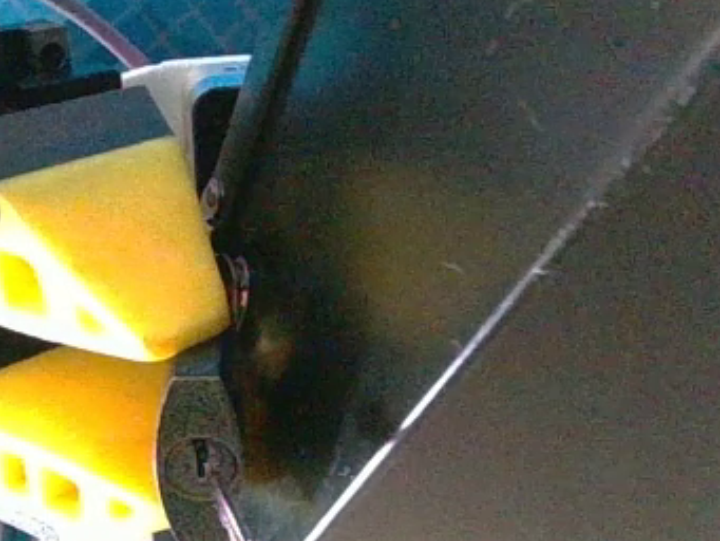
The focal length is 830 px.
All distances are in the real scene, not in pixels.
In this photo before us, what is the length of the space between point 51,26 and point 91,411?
8.2cm

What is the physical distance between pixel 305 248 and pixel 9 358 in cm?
7.3

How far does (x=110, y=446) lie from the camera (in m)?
0.141

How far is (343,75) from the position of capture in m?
0.112

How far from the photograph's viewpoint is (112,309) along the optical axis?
120 millimetres

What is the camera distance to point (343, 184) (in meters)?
0.119

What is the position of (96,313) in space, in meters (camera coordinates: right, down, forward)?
(-0.040, 0.006, 0.121)

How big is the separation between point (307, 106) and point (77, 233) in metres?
0.039

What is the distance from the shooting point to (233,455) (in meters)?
0.120

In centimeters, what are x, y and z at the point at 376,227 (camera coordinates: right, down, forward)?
(0.2, -0.6, 11.5)

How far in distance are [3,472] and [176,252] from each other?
0.062 meters

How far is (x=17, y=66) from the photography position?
0.171 m

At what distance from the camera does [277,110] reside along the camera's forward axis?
0.414 ft

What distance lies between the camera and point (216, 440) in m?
0.119

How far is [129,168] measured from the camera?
0.428ft

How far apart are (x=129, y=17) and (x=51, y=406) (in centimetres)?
61.5

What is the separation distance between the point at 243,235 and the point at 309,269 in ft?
0.058

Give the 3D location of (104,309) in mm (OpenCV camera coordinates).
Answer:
(-38, 6, 119)
